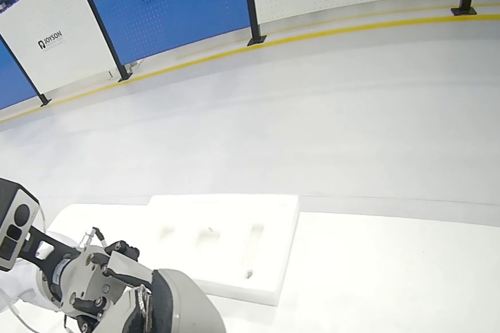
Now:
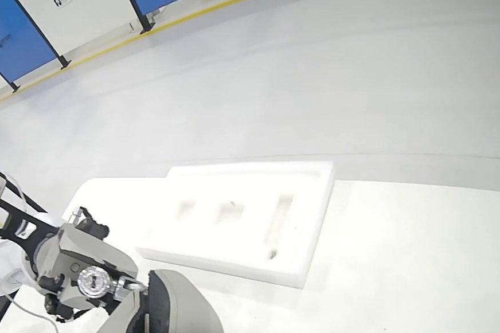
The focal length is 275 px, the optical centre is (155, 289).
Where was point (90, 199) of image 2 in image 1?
[70, 223]
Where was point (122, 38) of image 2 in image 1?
[101, 83]
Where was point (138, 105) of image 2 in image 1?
[115, 144]
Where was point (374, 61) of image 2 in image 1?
[327, 117]
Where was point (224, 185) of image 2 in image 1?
[202, 213]
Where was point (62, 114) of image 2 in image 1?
[40, 147]
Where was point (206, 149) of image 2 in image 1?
[180, 186]
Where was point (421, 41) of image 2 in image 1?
[368, 101]
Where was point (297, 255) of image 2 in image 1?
[271, 275]
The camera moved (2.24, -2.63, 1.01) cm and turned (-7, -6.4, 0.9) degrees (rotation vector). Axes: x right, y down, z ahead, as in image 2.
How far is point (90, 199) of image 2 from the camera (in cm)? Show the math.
Match in image 1: (70, 223)
Lens distortion: small
With the camera's turn undone = (70, 223) rotated by (7, 6.4, -0.9) degrees = (99, 190)
Shift in x = 99 - 90 = 9 px, too small to triangulate
Depth by eye ≈ 74.7 cm
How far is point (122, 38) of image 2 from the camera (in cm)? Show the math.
Match in image 1: (101, 83)
Lens distortion: too large to triangulate
Depth by eye ≈ 283.7 cm
